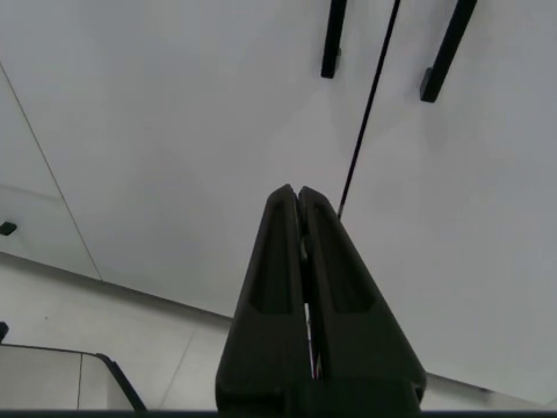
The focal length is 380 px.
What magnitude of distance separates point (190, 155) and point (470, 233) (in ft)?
1.015

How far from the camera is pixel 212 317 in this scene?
765mm

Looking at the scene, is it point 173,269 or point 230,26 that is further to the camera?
point 173,269

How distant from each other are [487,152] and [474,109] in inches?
1.75

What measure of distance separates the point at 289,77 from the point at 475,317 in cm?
38.6

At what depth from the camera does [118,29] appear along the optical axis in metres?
0.336

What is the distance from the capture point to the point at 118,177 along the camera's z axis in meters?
0.477

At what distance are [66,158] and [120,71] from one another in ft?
0.562

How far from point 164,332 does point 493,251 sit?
59.4 cm

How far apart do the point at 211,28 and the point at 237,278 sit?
369mm

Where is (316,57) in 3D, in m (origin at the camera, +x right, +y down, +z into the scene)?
(0.031, -0.126, 0.316)

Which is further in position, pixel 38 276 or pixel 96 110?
pixel 38 276

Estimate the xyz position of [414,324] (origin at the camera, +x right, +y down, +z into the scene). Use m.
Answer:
(0.192, 0.163, 0.535)

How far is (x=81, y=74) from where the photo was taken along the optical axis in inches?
14.94

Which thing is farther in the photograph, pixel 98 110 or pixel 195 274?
pixel 195 274

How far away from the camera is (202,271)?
1.933ft

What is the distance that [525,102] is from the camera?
0.288m

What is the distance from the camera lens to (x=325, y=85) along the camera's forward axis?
0.330m

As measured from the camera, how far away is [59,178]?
507mm

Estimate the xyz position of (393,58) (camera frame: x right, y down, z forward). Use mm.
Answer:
(89, -115, 293)

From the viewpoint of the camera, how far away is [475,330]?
509 mm
